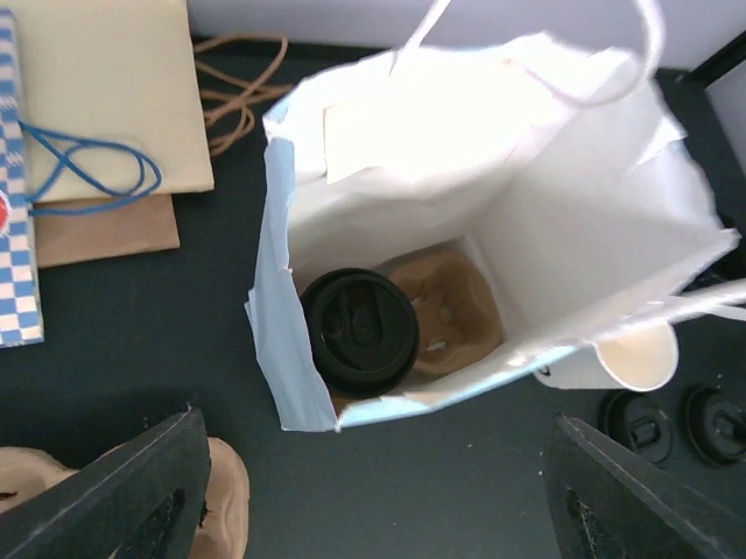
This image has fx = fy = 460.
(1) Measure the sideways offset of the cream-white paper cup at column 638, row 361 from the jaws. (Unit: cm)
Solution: 23.1 to the right
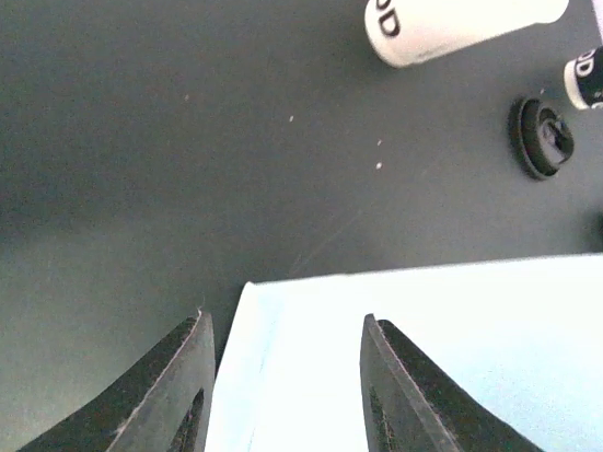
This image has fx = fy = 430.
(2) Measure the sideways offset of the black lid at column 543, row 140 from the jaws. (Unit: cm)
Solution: 24.9 to the right
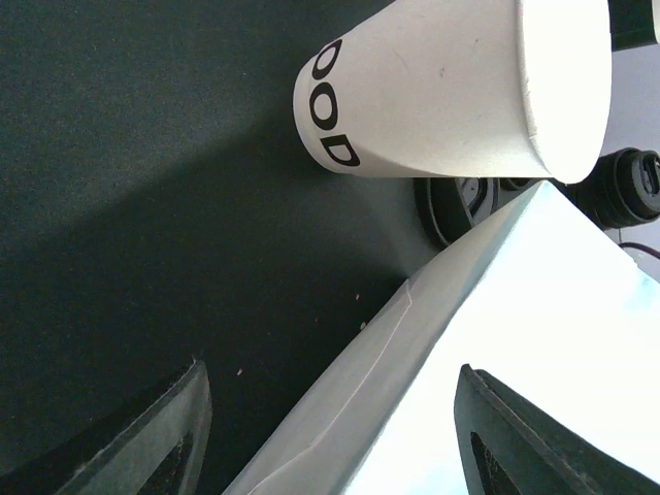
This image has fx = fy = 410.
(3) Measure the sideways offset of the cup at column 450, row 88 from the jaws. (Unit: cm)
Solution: 3.5 to the right
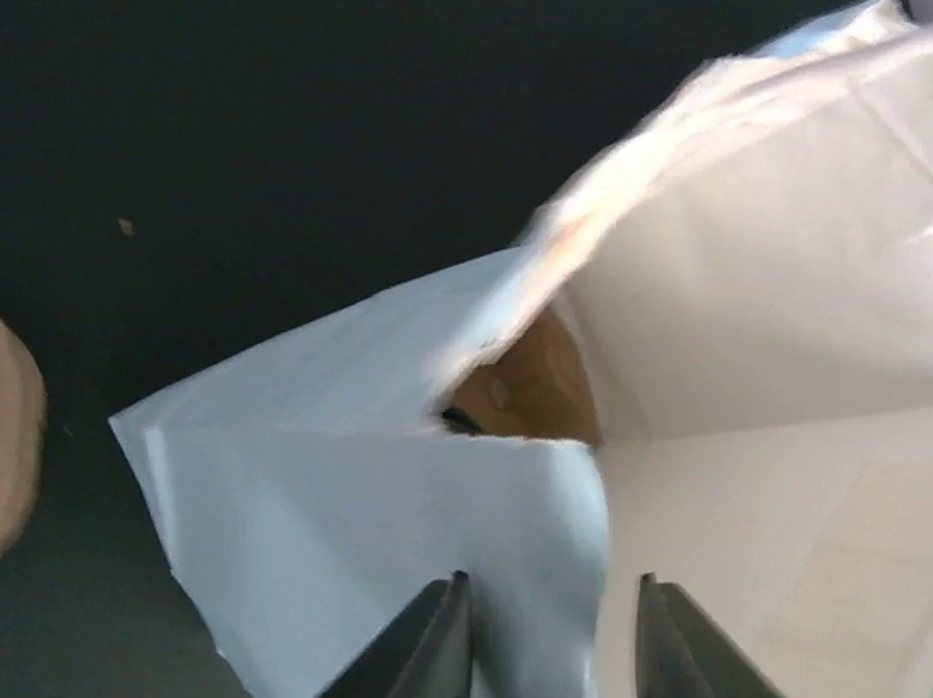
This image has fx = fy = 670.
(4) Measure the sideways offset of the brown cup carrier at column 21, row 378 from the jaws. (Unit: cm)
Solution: 19.2 to the left
